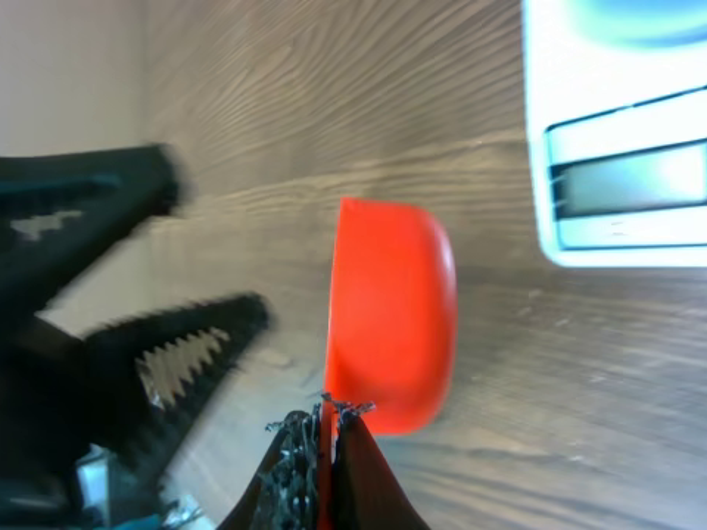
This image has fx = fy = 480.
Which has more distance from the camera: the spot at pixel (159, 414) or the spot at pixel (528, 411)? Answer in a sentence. In terms of distance to the camera, between the spot at pixel (528, 411) and the spot at pixel (159, 414) the larger belongs to the spot at pixel (528, 411).
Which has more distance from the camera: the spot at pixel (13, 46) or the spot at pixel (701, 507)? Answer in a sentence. In terms of distance to the camera, between the spot at pixel (701, 507) and the spot at pixel (13, 46) the larger belongs to the spot at pixel (13, 46).
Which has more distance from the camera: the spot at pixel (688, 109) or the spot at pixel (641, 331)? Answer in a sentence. In terms of distance to the camera, between the spot at pixel (641, 331) and the spot at pixel (688, 109) the larger belongs to the spot at pixel (641, 331).
